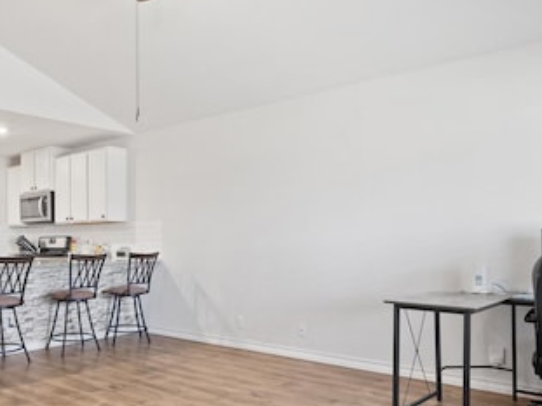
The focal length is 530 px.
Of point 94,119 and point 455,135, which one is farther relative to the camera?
point 94,119

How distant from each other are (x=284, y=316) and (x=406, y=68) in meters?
2.45

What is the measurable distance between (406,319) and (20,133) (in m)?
4.64

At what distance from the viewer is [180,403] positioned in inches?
142

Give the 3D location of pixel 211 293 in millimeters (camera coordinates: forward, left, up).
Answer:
(5766, 664, -994)

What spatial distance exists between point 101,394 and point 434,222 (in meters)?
2.91

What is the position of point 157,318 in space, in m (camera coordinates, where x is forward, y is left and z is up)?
(6.21, 1.37, -1.39)

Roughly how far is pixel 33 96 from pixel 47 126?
0.65 meters

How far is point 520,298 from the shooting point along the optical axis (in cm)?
376

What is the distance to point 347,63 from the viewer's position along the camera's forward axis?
466 centimetres

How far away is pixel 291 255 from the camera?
5.23m

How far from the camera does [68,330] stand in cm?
548

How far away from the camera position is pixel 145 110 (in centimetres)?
579

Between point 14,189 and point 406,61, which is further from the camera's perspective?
point 14,189

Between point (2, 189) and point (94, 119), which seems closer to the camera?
point (94, 119)

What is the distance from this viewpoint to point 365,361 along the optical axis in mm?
4761

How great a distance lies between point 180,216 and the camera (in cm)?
607

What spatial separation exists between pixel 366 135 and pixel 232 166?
4.77 ft

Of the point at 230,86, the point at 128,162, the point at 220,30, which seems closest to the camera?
the point at 220,30

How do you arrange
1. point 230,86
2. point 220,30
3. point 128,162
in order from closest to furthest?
point 220,30, point 230,86, point 128,162

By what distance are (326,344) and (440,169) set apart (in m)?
1.79

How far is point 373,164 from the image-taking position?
486 centimetres

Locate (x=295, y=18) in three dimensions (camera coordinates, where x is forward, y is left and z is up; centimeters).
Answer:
(415, -15, 137)
